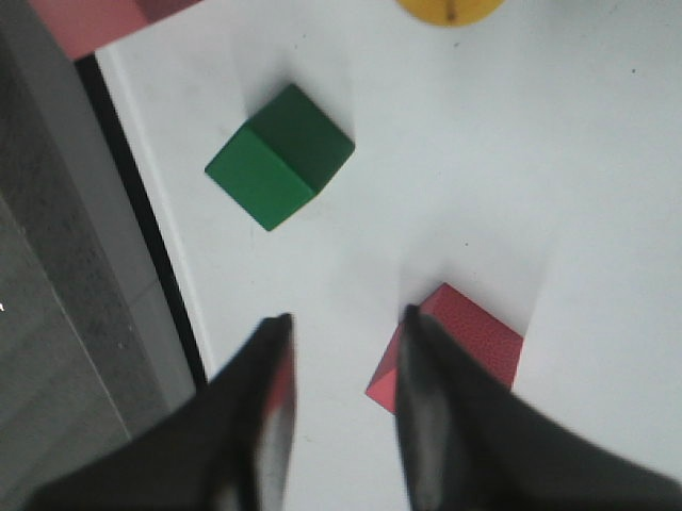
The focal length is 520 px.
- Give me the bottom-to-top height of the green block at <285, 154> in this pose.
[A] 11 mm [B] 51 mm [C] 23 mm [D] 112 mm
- B
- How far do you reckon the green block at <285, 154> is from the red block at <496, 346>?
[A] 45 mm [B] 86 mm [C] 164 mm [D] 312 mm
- C
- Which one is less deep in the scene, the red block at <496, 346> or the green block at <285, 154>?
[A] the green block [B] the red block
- A
